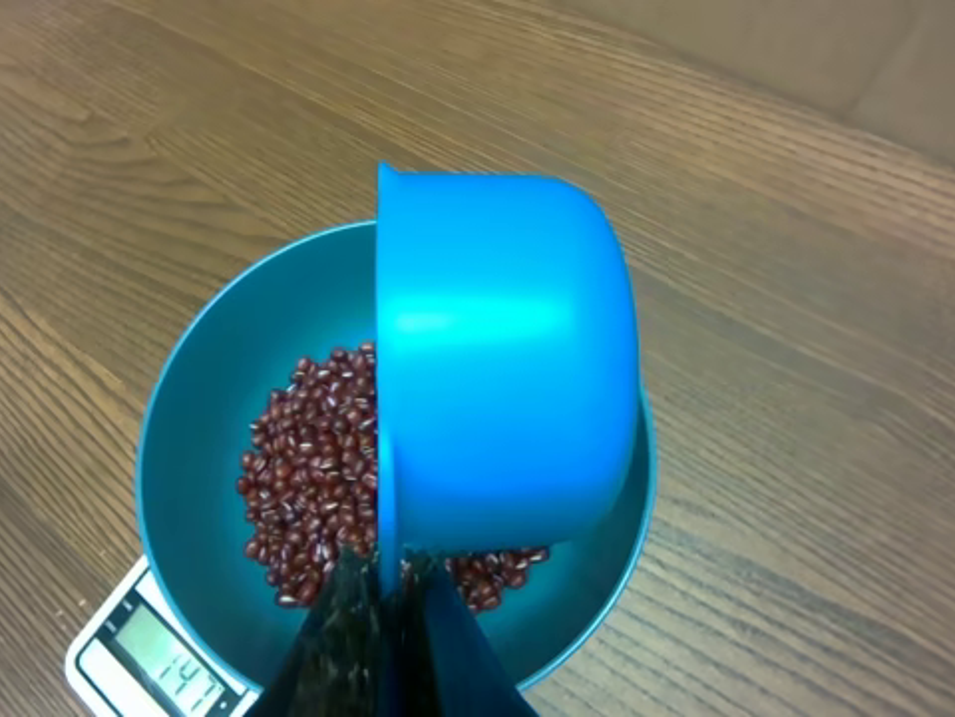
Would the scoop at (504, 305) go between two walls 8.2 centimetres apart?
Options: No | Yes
Yes
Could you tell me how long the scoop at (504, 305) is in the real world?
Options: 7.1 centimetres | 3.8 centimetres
7.1 centimetres
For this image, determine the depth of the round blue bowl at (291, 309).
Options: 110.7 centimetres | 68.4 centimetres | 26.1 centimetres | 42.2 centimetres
26.1 centimetres
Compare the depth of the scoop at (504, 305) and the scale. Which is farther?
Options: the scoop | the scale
the scale
